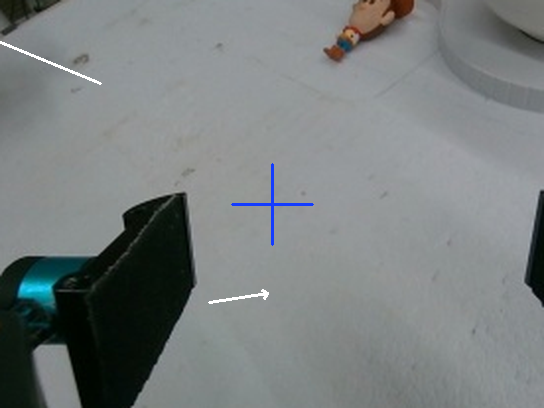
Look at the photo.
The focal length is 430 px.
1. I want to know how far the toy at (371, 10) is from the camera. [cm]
28.9 cm.
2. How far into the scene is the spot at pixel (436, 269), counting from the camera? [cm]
18.2 cm.
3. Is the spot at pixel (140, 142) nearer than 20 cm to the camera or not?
Nope.
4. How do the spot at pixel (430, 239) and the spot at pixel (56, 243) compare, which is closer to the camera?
The spot at pixel (430, 239).
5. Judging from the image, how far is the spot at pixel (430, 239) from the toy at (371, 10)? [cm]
18.0 cm.
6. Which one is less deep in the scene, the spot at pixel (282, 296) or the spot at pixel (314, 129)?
The spot at pixel (282, 296).
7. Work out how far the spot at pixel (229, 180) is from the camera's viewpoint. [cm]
25.8 cm.
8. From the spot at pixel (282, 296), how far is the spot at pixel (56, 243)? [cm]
15.4 cm.
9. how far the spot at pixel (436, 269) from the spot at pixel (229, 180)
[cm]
13.0 cm.
